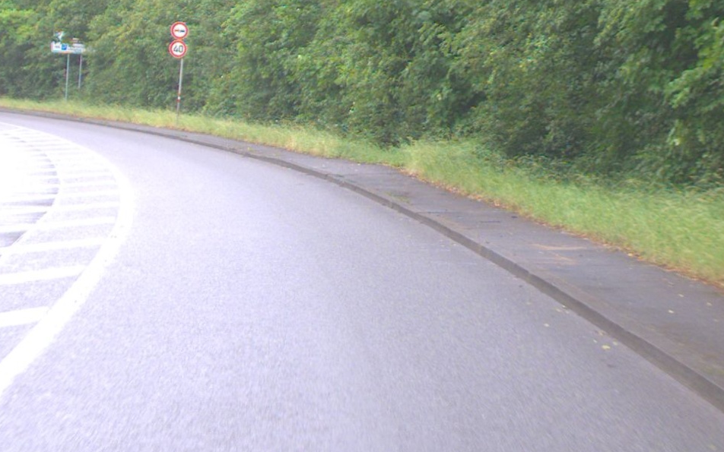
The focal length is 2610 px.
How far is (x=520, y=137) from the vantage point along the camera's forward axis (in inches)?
1729

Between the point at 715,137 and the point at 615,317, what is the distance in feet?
58.5

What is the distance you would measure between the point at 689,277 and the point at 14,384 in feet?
27.8

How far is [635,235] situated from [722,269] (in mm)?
4417

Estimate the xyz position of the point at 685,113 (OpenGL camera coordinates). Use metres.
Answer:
(4.51, 1.56, -36.18)

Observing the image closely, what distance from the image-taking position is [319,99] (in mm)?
78471

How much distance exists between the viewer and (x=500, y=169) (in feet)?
132

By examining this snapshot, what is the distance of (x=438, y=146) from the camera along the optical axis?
169 ft

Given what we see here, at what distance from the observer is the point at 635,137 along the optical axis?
4137 centimetres

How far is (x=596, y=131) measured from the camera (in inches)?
1723

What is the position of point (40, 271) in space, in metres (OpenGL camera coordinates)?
(-2.72, -0.38, -22.21)

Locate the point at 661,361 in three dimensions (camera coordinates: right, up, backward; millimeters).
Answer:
(1751, -788, -15265)

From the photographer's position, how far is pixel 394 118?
212 ft

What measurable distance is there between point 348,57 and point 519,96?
24.7 m

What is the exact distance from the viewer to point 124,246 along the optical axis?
26321 mm

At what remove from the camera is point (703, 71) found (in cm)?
3511

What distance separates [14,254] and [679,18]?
12.6 m
